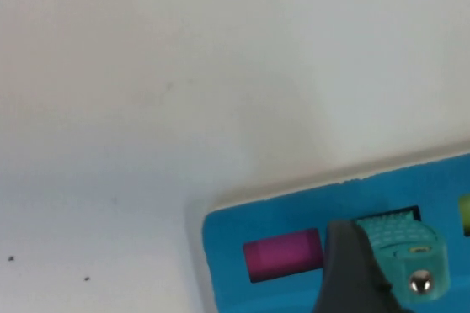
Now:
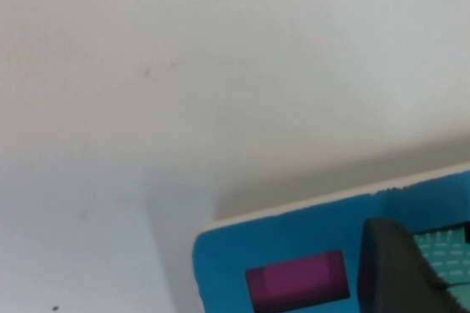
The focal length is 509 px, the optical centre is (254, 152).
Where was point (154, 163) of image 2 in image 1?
[173, 158]
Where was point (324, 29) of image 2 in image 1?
[311, 52]
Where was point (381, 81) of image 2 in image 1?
[356, 93]
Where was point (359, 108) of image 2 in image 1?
[338, 115]
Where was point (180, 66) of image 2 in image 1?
[196, 80]
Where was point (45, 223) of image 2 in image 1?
[83, 206]
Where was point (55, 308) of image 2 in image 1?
[86, 278]
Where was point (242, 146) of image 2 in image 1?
[244, 145]
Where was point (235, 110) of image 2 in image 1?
[239, 116]
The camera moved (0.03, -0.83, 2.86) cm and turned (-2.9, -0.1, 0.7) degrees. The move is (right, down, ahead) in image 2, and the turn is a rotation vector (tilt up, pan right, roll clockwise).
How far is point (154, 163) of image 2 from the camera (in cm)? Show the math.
In image 1: (173, 158)
Lens distortion: small
With the camera's turn undone = (173, 158) rotated by (2.9, 0.1, -0.7) degrees = (174, 133)
Disparity in y = 133 − 163 = -30 px
Pixels from centre = 133 − 152 = -19 px
Depth = (focal length × move down − pixels from centre × move ahead) / disparity = (509 × (-0.83) − (-19) × 2.86) / (-30) = (-422.47 − (-54.34)) / (-30) = -368.13 / (-30) = 12.3 cm
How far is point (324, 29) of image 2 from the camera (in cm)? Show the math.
In image 1: (311, 52)
Lens distortion: small
With the camera's turn undone = (311, 52) rotated by (2.9, 0.1, -0.7) degrees = (311, 24)
Disparity in x = 311 − 324 = -13 px
Pixels from centre = 311 − 254 = 57 px
Depth = (focal length × move right − pixels from centre × move ahead) / disparity = (509 × 0.03 − 57 × 2.86) / (-13) = (15.27 − 163.02) / (-13) = -147.75 / (-13) = 11.4 cm
